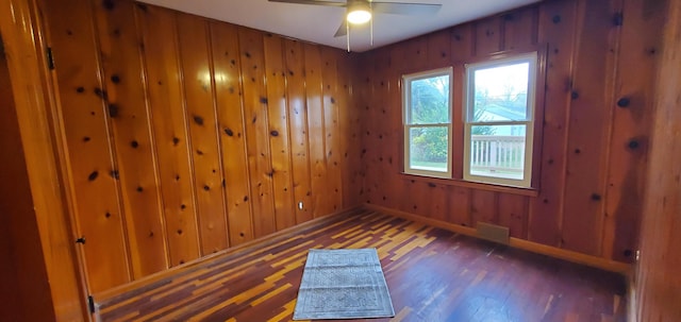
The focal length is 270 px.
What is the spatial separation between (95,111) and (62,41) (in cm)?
51

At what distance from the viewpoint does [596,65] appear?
2307mm

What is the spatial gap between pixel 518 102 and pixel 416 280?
2.04 meters

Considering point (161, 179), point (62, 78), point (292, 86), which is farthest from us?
point (292, 86)

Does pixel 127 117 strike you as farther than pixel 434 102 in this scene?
No

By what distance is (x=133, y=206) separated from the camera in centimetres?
235

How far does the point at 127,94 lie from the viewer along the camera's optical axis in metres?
2.27

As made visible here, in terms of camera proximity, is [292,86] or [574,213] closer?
[574,213]

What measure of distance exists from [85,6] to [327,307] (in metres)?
2.89

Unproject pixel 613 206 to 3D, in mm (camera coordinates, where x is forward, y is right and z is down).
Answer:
(2326, 2325, 390)

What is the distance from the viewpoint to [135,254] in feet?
7.78

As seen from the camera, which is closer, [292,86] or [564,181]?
[564,181]

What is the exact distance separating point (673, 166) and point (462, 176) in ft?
7.36

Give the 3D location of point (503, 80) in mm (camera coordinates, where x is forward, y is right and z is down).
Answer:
(2861, 1711, -847)

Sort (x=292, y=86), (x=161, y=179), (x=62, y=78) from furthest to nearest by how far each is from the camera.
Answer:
(x=292, y=86) → (x=161, y=179) → (x=62, y=78)

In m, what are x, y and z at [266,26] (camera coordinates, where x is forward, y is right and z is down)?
(2.89, -0.78, -1.43)

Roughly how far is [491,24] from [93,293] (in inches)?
172

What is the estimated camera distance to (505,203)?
116 inches

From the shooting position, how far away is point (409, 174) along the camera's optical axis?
3789mm

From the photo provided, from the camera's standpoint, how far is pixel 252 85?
304 centimetres

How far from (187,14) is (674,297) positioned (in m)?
3.50

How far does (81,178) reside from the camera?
2.09 metres

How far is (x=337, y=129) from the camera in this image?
400 centimetres
